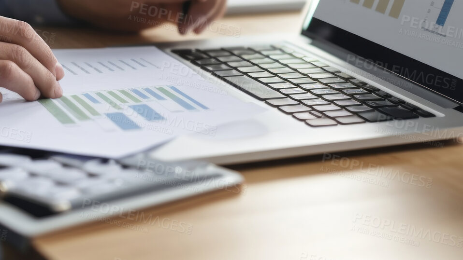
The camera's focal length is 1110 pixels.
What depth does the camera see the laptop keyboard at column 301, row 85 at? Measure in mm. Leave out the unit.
823
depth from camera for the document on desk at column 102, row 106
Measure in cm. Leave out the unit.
75.1
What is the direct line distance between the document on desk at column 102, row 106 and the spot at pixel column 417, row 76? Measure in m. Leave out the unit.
0.235
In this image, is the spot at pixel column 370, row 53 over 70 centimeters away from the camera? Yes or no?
Yes.
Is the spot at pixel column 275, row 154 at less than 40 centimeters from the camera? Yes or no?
No.
